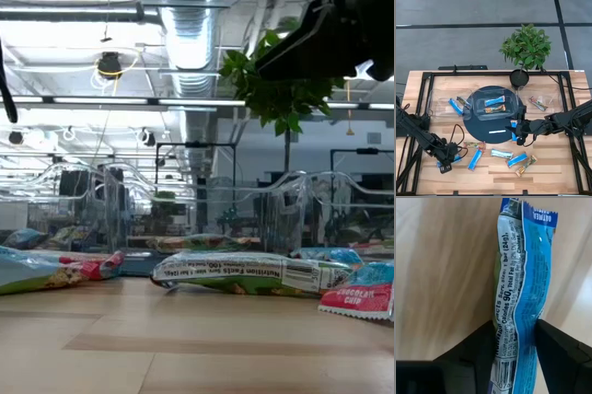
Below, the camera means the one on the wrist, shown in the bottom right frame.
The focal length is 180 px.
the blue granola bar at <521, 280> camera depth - 8 centimetres
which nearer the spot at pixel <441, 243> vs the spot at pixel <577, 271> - The spot at pixel <441, 243>
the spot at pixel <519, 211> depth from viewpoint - 8 centimetres
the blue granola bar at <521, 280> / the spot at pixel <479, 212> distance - 4 centimetres
